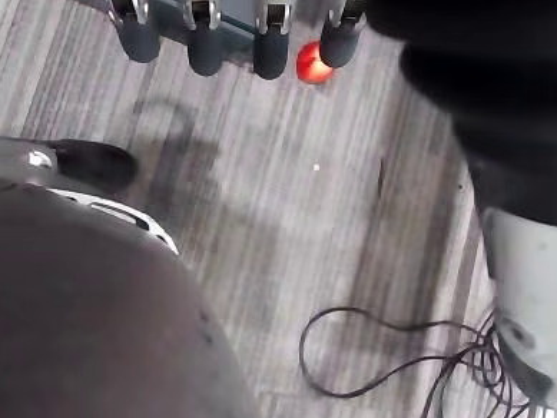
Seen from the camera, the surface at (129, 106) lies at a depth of 586mm.
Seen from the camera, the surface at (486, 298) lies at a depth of 836mm.
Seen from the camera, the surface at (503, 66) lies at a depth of 62mm.
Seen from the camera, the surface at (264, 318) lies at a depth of 682mm.
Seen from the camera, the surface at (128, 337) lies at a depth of 92mm.
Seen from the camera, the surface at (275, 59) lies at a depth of 176mm.
